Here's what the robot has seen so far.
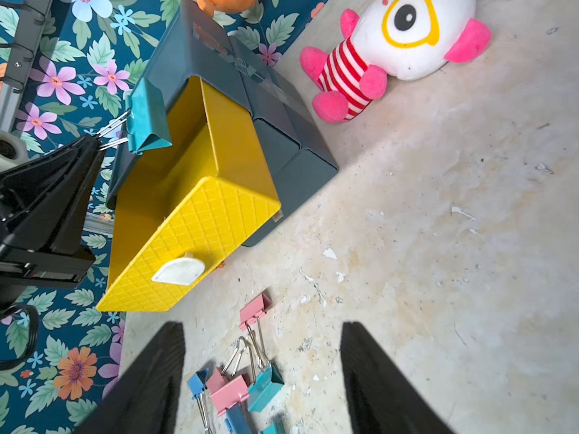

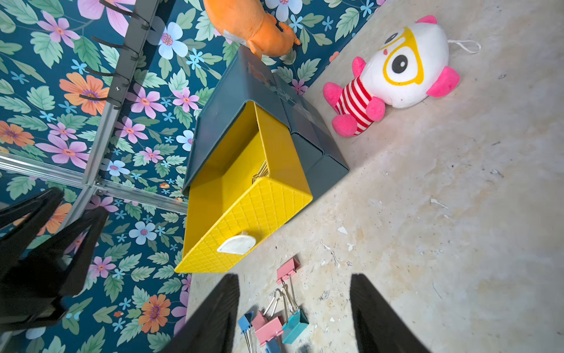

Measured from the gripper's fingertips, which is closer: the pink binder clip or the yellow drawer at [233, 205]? yellow drawer
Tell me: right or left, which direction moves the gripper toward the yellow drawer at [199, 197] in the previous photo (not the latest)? left
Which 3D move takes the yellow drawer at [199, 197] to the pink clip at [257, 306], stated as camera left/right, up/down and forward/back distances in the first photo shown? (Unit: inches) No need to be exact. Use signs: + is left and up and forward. (-1, -6, 8)
